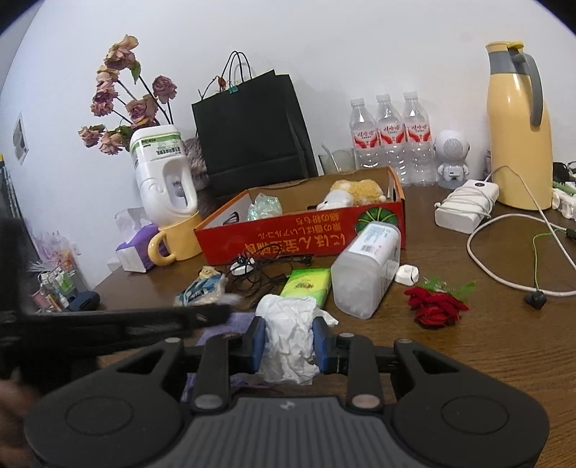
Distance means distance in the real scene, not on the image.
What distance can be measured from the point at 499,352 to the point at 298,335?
0.601 ft

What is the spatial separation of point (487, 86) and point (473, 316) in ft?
1.92

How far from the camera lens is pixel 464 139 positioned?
1.490ft

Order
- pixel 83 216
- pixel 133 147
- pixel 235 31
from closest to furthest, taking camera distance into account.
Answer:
pixel 133 147, pixel 235 31, pixel 83 216

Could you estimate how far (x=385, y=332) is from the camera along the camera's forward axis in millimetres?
230

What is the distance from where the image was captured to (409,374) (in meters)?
0.07

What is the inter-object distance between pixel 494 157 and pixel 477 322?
0.37 m

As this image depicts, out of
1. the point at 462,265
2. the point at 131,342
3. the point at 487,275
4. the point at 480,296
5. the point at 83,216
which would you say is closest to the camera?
the point at 131,342

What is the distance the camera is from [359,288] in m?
0.24

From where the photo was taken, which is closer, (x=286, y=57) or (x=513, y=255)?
(x=513, y=255)

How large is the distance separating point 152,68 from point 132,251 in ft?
2.09

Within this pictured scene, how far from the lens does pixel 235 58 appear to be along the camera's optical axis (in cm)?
56.3

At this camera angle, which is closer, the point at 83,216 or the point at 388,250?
the point at 388,250

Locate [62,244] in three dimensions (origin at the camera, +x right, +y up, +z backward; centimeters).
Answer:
(-159.2, 10.4, -138.9)

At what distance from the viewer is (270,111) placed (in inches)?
20.46

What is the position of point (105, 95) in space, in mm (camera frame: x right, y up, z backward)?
(-447, 402, -447)

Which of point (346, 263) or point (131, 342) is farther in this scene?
point (346, 263)

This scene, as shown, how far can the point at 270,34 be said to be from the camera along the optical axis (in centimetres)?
50.3

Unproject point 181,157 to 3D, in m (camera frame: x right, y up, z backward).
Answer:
(-0.221, 0.212, -0.498)

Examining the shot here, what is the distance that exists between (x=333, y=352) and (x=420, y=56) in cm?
67.1

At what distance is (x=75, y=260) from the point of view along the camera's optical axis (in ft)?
4.75

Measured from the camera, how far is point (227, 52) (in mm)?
557

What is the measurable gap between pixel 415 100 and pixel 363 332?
1.725ft
